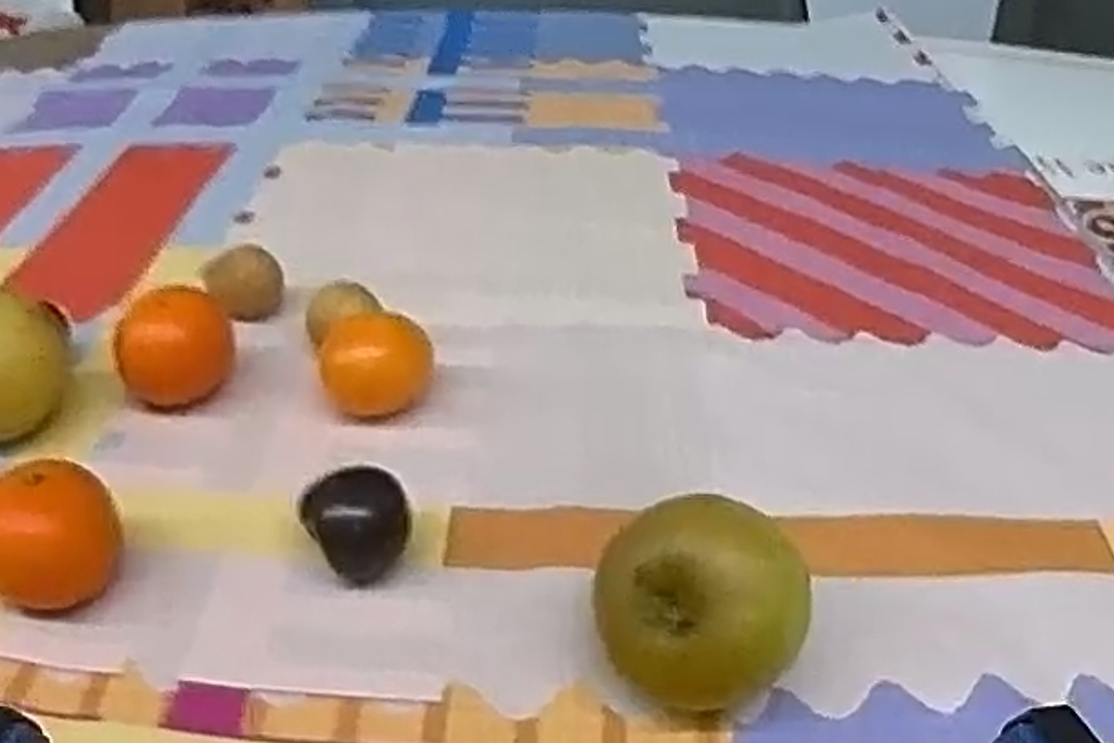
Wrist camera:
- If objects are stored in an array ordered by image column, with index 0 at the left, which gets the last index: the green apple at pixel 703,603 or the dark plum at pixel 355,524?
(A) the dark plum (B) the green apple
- (B) the green apple
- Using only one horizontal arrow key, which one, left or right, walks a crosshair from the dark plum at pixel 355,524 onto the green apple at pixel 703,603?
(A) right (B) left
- (A) right
